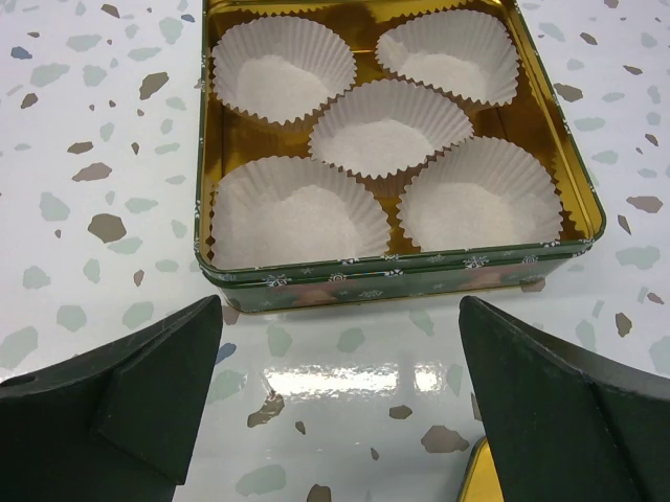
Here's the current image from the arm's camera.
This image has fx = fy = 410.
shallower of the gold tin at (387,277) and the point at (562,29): gold tin at (387,277)
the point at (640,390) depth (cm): 7
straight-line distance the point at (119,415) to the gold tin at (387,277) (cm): 11
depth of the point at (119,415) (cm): 8
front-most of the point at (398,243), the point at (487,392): point at (487,392)
